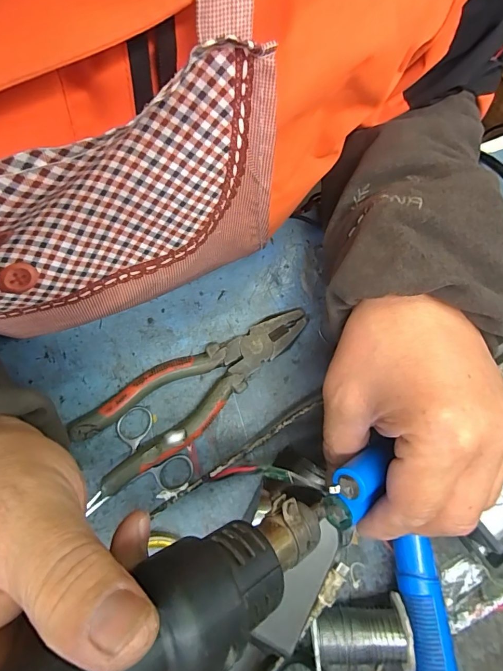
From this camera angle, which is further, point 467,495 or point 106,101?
point 467,495

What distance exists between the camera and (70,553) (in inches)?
4.68

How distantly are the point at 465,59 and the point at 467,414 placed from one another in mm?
231

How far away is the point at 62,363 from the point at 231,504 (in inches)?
6.65

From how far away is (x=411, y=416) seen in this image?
0.182 m

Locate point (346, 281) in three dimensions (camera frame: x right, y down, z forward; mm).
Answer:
(51, -30, 213)

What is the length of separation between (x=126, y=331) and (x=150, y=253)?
4.88 inches

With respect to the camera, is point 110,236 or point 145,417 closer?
point 110,236

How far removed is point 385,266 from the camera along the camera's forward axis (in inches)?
7.91

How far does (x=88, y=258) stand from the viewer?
18.3cm

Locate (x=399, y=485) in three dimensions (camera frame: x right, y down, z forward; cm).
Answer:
(6.8, 6.9, 19.1)

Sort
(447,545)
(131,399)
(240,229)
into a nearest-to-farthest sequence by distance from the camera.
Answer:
(240,229)
(131,399)
(447,545)

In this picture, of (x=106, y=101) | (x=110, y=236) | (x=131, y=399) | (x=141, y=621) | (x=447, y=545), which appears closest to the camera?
(x=141, y=621)

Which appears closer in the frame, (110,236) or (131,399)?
(110,236)

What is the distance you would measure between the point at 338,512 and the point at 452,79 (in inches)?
11.00

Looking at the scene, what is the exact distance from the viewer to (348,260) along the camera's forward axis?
21.4 centimetres

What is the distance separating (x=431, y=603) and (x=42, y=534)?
263 mm

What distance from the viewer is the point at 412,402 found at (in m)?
0.182

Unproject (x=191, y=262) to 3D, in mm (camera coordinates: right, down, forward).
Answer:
(-34, -42, 218)

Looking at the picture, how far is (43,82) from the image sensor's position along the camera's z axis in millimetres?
129

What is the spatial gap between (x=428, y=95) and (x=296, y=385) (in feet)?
0.751

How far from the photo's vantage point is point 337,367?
218 mm

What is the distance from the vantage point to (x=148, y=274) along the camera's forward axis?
0.210 m
